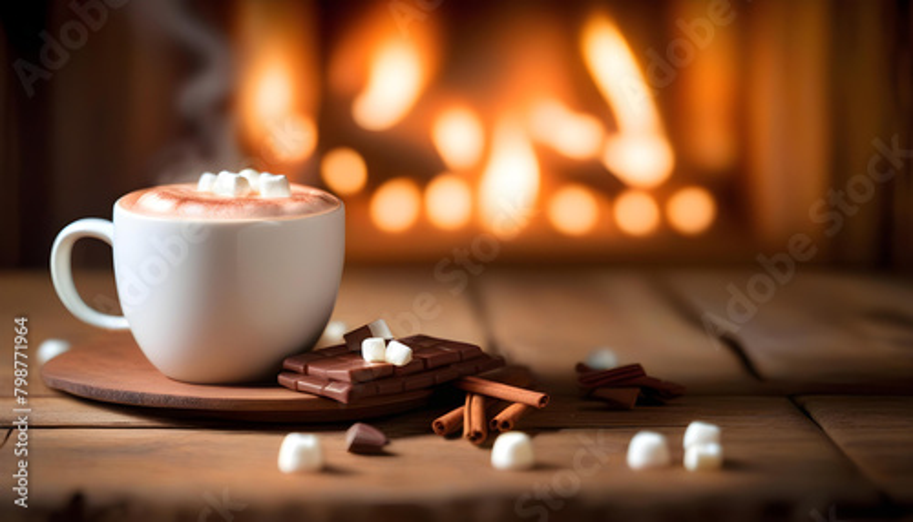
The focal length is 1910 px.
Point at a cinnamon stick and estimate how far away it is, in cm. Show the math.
Pixel: (503, 391)
Endpoints: (455, 382), (546, 402)
Size in the image = sqrt((546 - 455)**2 + (402 - 382)**2) = 93 px
Physical size ~ 3.9 cm
Distance = focal length * physical size / size in the image = 1910 * 3.9 / 93 = 80.1 cm
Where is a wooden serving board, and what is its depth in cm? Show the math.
Pixel: (156, 389)
Endpoints: (46, 367), (422, 404)
Size in the image = sqrt((422 - 46)**2 + (404 - 367)**2) = 378 px
Physical size ~ 15.9 cm
Distance = focal length * physical size / size in the image = 1910 * 15.9 / 378 = 80.3 cm
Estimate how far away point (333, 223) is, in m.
0.805
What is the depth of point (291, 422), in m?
0.793
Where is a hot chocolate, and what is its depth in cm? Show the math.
Pixel: (225, 203)
Endpoints: (119, 201), (340, 203)
Size in the image = sqrt((340 - 119)**2 + (203 - 201)**2) = 221 px
Physical size ~ 9.1 cm
Distance = focal length * physical size / size in the image = 1910 * 9.1 / 221 = 78.6 cm
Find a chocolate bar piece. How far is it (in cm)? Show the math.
Pixel: (386, 382)
Endpoints: (280, 384), (503, 364)
Size in the image = sqrt((503 - 280)**2 + (384 - 364)**2) = 224 px
Physical size ~ 9.2 cm
Distance = focal length * physical size / size in the image = 1910 * 9.2 / 224 = 78.4 cm
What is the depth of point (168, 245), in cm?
77.8
